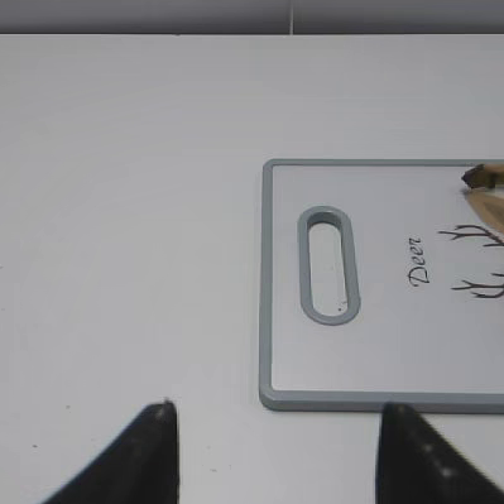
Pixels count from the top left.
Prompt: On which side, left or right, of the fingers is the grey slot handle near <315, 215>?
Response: Right.

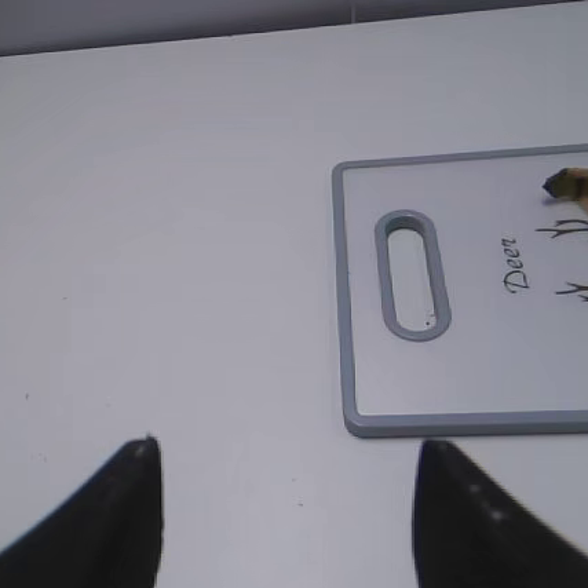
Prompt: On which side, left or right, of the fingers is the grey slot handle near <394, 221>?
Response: Right.

